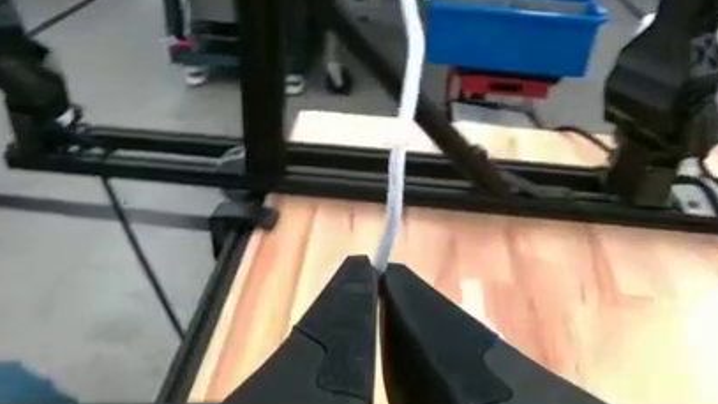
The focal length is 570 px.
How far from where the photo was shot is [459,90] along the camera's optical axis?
2.045m

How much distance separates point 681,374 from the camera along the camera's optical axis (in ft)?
1.358

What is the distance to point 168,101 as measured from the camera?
2.287m

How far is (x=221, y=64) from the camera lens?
2406 millimetres

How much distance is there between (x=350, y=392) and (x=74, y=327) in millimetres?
1506

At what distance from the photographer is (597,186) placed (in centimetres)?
58.0

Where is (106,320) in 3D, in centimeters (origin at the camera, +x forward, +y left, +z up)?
(138.6, 62.7, -29.3)

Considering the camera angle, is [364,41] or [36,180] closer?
[364,41]

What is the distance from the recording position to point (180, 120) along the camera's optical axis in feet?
7.120

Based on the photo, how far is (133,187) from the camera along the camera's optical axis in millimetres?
1836

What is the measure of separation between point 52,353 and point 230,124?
110.8cm

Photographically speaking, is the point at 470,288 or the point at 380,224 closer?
the point at 470,288

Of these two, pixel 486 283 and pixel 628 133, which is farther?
pixel 628 133

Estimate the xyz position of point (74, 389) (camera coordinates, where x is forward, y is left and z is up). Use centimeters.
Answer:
(122.7, 62.6, -41.2)

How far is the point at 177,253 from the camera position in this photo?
5.238 ft

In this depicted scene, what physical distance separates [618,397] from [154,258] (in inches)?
54.95

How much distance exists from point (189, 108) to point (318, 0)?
192.6 centimetres
